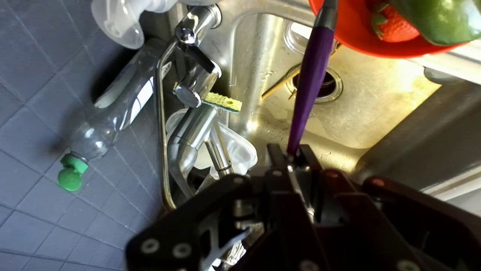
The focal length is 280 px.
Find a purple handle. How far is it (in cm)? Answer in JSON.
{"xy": [310, 75], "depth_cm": 13.6}
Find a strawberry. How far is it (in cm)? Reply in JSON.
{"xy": [396, 28], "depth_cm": 22.2}
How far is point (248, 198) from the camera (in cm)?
11.7
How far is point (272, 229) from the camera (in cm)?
10.0
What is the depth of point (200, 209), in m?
0.103
